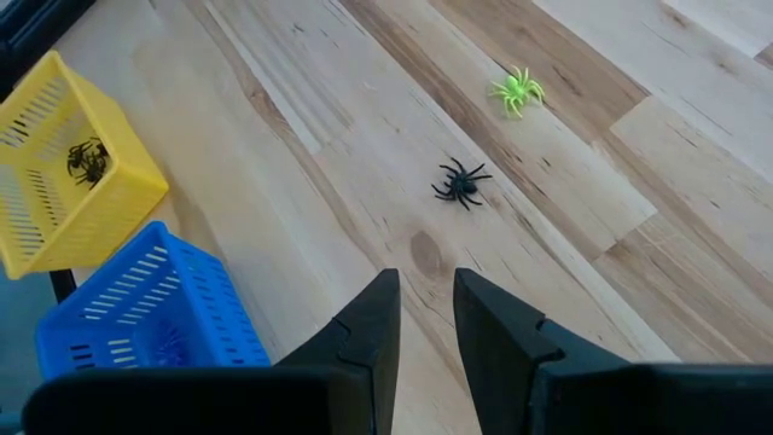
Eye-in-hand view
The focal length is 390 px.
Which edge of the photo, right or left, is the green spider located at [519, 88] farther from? Left.
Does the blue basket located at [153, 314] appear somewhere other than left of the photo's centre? No.
